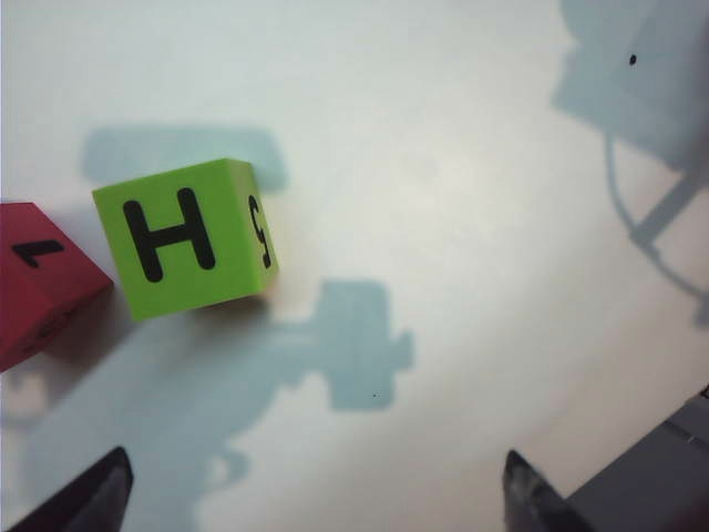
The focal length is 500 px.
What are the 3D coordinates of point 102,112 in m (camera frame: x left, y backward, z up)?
(0.116, -0.225, 0.069)

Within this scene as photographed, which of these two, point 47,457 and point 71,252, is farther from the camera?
point 47,457

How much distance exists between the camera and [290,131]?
0.753 ft

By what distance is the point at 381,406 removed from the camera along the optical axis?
0.25m

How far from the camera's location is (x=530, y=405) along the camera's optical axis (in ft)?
0.83

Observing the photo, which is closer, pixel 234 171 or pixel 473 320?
pixel 234 171

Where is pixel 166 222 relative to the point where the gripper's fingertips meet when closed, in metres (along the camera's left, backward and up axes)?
(0.063, -0.089, 0.054)

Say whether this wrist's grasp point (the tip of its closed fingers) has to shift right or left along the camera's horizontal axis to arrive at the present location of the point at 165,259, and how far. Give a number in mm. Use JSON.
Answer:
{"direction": "left", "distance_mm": 64}

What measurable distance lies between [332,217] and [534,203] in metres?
0.10

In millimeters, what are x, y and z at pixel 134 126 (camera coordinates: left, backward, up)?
(103, -227, 63)

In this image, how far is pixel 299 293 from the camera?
0.24m

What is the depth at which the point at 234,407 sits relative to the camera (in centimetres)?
24.8

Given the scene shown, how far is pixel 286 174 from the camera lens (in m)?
0.23

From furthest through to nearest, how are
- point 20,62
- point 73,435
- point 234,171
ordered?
point 73,435 > point 20,62 > point 234,171

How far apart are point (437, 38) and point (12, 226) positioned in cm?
19.5

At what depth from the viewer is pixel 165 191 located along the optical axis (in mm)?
183

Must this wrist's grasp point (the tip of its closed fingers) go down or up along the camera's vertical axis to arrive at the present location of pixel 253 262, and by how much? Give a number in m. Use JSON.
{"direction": "up", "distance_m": 0.040}

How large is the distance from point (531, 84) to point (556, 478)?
0.20 meters

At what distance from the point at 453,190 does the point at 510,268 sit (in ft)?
0.15

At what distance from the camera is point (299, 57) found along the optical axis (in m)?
0.23

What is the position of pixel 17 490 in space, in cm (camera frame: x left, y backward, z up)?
(17.3, -25.0, -11.2)

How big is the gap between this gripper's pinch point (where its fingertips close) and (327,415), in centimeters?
16.0

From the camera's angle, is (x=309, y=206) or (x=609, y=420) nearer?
(x=309, y=206)

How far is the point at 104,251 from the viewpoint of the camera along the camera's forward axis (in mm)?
234

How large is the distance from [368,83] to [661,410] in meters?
0.22

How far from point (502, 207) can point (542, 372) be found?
8.5cm

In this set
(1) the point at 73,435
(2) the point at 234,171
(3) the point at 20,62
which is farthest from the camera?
(1) the point at 73,435
